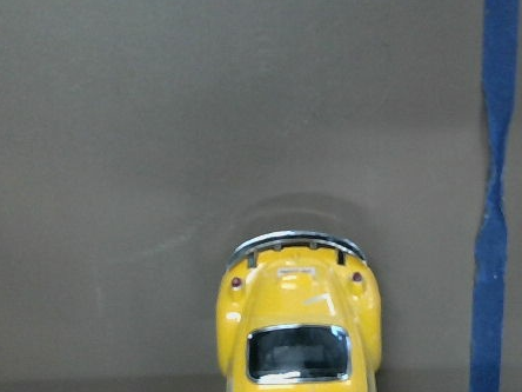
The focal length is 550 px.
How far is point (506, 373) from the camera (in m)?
0.179
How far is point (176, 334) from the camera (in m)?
0.177
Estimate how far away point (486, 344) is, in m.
0.176
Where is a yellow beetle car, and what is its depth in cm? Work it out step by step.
Pixel: (300, 349)
Endpoints: (226, 383), (373, 382)
Apparent size = √((373 − 226)² + (383 − 382)²) = 147 px
True size ≈ 3.8 cm
Distance from the camera = focal length × true size / apparent size = 550 × 3.8 / 147 = 14.2 cm
